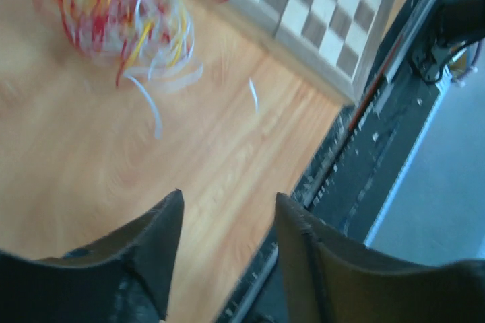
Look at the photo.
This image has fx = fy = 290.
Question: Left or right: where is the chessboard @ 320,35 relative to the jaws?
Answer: The chessboard @ 320,35? right.

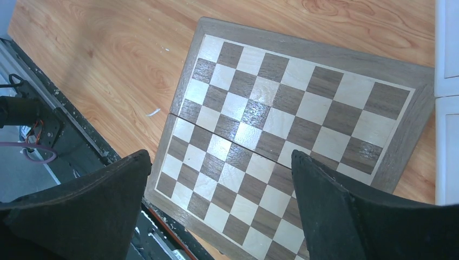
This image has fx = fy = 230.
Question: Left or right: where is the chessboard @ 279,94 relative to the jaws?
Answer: The chessboard @ 279,94? right.

